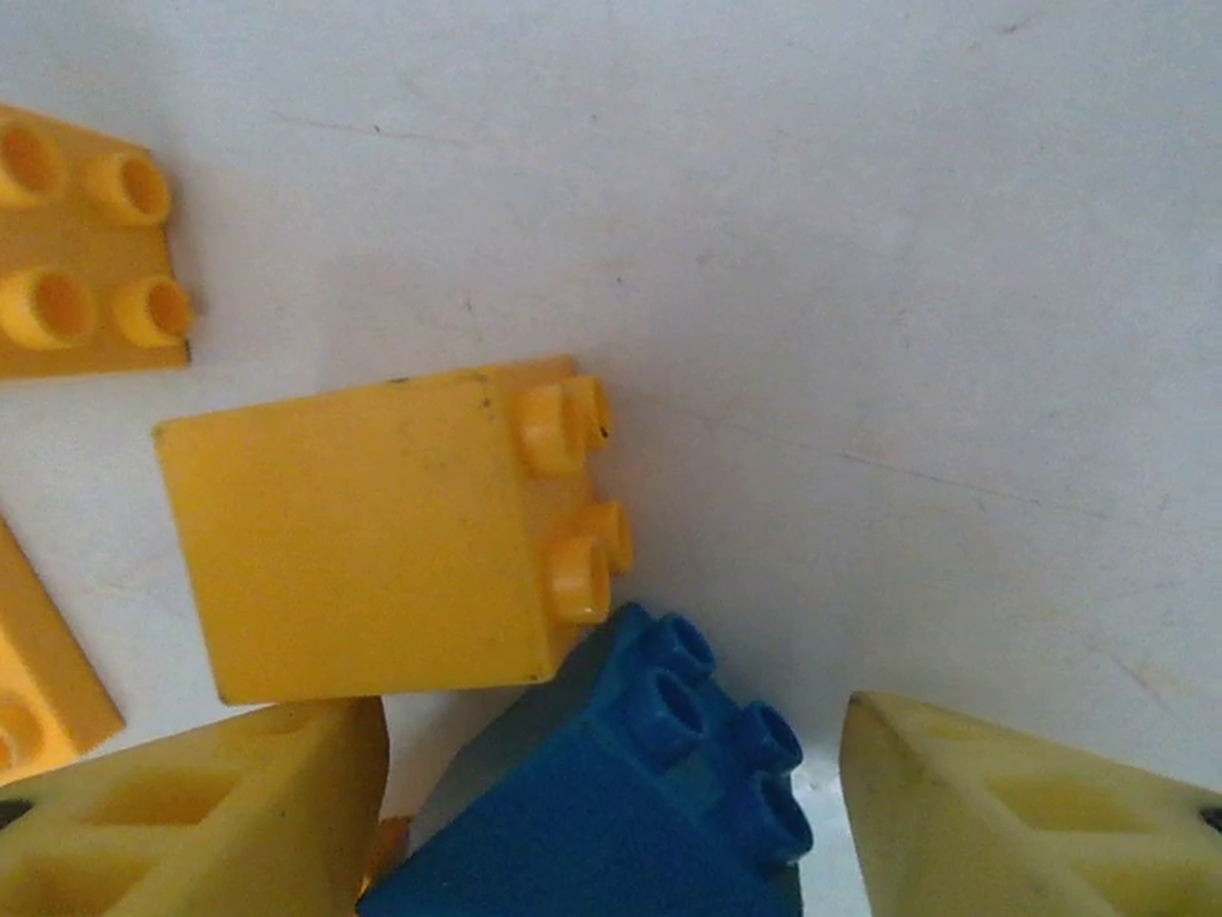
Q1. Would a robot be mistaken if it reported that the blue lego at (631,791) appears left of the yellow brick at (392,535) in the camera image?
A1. yes

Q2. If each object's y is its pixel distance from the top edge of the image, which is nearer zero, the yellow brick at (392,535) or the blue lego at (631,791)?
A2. the yellow brick

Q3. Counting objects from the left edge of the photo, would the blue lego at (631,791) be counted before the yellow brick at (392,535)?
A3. no

